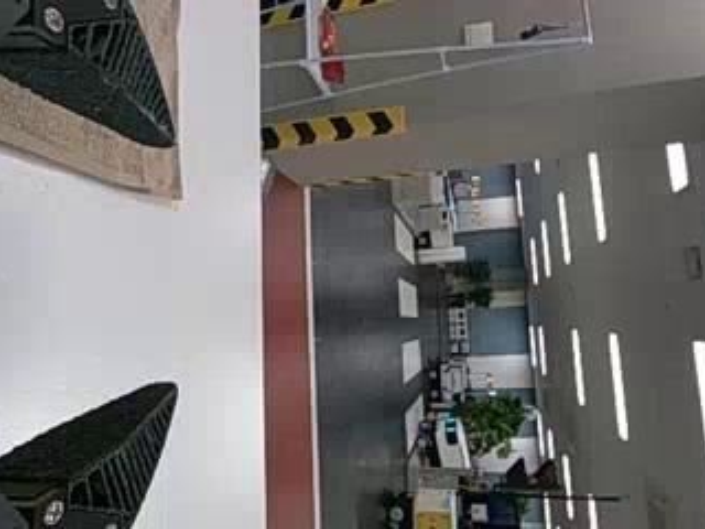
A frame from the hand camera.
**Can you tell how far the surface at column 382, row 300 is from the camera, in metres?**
5.63 m

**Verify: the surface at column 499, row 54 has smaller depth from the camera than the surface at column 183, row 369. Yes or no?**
no

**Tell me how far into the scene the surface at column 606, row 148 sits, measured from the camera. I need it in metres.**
2.62 m

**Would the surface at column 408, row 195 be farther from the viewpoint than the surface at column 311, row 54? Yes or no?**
yes

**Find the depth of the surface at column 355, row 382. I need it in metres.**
4.26 m

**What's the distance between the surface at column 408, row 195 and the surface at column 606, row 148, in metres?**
4.60 m

